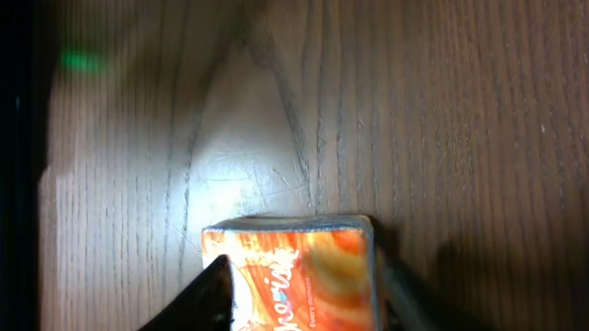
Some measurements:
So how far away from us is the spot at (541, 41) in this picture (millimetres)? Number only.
121
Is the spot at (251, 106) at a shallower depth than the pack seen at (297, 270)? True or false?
False.
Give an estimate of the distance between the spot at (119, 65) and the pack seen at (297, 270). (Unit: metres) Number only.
0.173
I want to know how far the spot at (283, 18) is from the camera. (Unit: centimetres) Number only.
15.9
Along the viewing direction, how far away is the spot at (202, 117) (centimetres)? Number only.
17.3
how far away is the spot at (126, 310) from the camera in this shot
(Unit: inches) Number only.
7.3
